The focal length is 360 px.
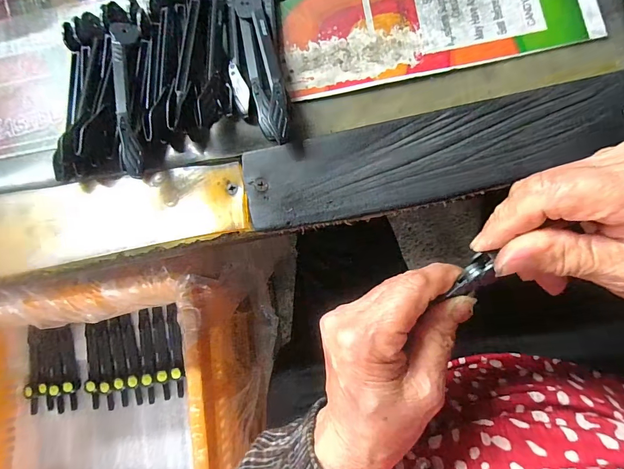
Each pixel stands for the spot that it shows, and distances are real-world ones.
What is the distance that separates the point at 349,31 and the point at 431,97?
0.223 ft

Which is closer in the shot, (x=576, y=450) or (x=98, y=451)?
(x=576, y=450)

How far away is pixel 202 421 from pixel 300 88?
0.314 m

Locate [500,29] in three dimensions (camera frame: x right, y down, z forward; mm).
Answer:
(114, -124, 218)

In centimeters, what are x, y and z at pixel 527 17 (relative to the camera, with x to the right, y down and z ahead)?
(13.0, -13.0, 21.8)

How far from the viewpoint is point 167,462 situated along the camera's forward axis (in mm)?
488

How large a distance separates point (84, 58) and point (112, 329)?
1.302 feet

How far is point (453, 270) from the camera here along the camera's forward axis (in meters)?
0.191

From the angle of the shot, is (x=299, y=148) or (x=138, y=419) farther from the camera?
(x=138, y=419)

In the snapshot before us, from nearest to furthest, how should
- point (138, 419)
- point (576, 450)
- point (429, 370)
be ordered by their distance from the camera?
1. point (429, 370)
2. point (576, 450)
3. point (138, 419)

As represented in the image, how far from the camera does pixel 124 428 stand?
507 mm

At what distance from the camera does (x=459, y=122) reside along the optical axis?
204 mm

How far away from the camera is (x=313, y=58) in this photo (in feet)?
0.752

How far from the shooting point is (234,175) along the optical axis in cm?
22.4

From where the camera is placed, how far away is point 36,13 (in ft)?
0.850

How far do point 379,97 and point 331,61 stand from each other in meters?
0.038

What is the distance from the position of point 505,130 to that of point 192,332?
12.44 inches

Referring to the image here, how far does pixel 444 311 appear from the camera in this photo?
0.191 m

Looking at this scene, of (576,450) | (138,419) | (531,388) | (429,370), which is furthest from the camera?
(138,419)

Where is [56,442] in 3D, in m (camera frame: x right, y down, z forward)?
(-0.372, 0.302, 0.525)

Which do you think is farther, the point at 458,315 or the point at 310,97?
the point at 310,97

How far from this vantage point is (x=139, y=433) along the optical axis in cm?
49.9

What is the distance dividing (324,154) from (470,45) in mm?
112
